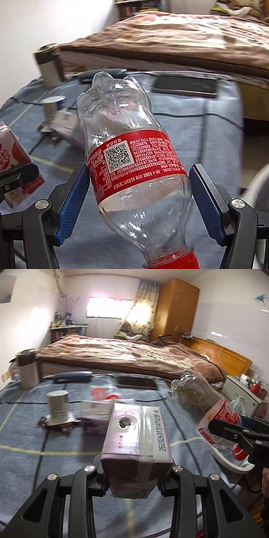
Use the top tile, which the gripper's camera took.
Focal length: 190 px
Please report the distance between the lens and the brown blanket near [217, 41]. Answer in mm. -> Approx. 845 millimeters
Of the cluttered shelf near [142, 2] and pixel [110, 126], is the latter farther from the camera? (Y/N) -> N
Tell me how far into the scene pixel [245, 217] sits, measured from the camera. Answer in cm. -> Approx. 6.3 centimeters
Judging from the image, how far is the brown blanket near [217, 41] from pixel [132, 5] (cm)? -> Approx. 197.4 centimeters
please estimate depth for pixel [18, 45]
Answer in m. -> Approx. 1.181 meters
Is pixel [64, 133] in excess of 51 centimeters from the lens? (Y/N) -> N
